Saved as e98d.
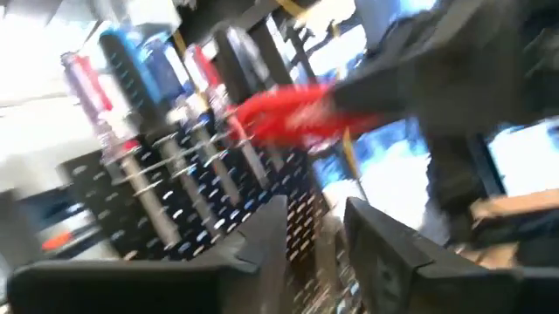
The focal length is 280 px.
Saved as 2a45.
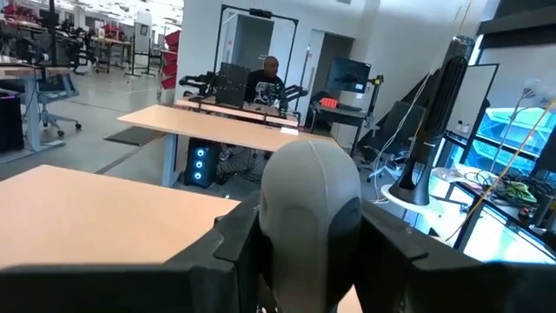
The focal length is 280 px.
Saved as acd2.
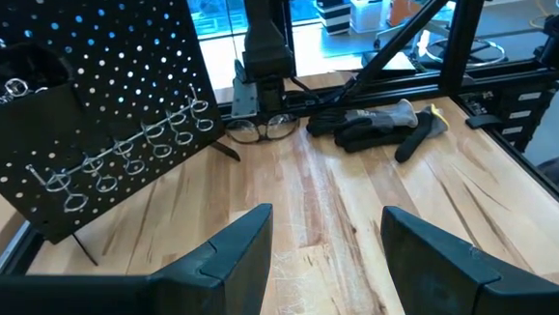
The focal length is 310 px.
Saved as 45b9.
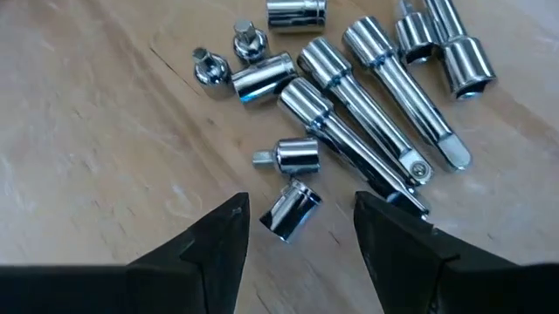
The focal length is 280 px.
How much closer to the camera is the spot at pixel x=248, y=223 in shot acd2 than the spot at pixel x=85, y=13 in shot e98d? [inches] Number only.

109.8

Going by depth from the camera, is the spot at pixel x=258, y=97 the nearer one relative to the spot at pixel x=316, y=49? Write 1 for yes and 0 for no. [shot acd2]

1

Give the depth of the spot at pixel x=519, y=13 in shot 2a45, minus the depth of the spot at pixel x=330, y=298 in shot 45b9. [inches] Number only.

119.5

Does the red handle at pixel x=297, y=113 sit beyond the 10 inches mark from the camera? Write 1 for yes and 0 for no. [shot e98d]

0

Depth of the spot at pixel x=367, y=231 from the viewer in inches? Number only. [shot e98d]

3.0

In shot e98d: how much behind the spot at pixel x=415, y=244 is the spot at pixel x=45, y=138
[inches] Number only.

129.8

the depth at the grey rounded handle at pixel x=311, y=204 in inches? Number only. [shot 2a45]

2.9

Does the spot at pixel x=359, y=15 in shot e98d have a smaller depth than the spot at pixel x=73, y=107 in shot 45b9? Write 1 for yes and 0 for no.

0

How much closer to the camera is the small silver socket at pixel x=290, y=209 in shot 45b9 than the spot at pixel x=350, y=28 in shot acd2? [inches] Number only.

117.3

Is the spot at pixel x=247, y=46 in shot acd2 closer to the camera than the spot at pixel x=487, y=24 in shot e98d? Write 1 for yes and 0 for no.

0

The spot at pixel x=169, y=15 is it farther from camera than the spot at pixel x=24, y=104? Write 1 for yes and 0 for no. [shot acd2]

1

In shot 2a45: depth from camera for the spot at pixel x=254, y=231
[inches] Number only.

3.0

